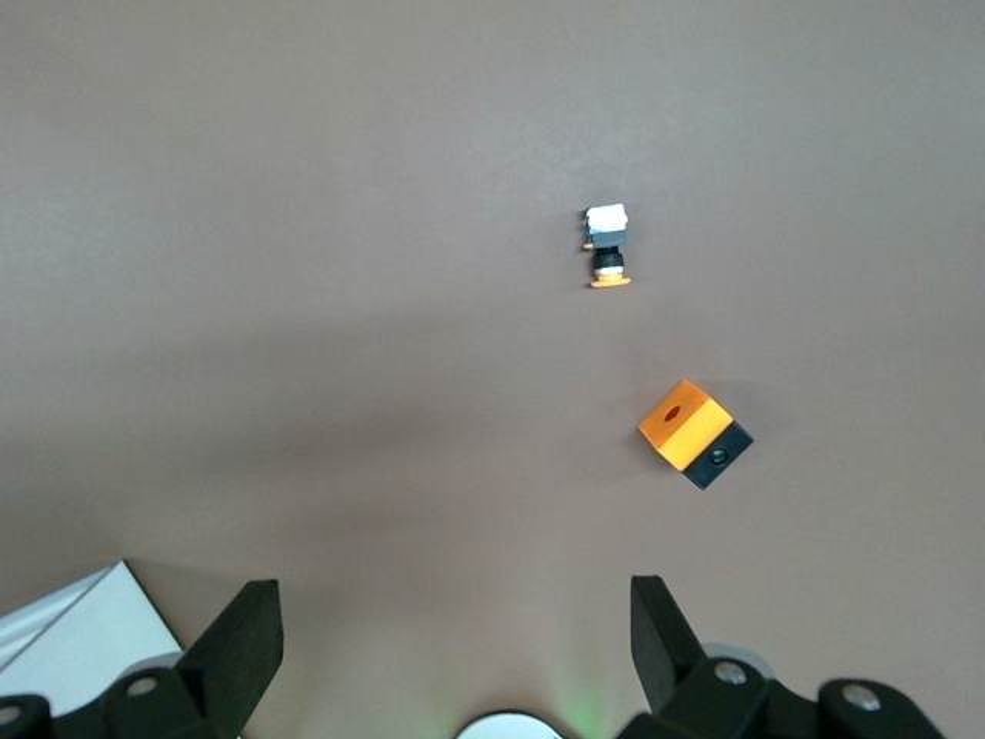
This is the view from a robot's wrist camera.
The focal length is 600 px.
In which lateral direction, left or right, does the orange block sit relative to the gripper? Format: JSON
Answer: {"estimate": "right"}
The orange block — how far ahead of the fingertips along the approach axis (centimeters)? Format: JSON
Answer: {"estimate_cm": 40}
